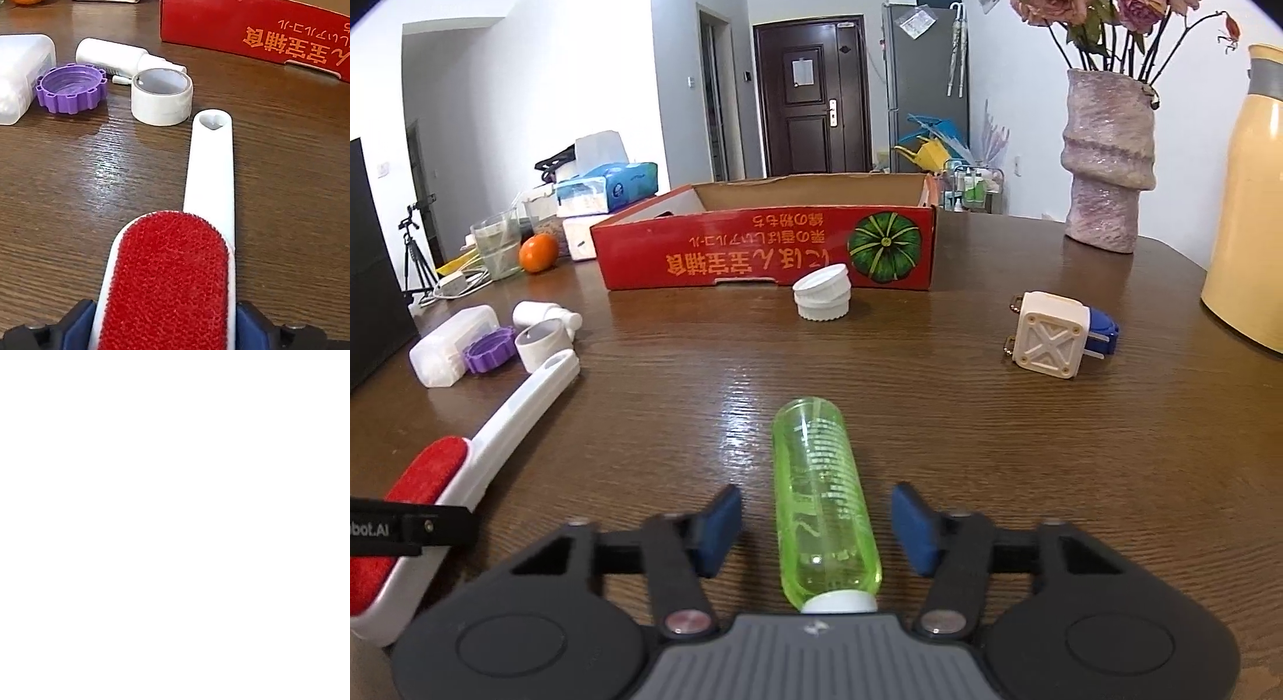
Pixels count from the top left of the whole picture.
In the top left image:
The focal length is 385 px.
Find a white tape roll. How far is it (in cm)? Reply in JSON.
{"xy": [161, 97], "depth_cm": 25.0}
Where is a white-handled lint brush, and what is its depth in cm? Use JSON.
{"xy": [169, 313], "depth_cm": 12.9}
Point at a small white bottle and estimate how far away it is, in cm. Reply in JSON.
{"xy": [117, 58], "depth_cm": 29.2}
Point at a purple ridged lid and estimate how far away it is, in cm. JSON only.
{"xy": [71, 87], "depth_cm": 27.8}
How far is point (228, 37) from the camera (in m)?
0.348
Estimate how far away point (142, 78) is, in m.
0.270
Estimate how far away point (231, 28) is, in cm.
34.0
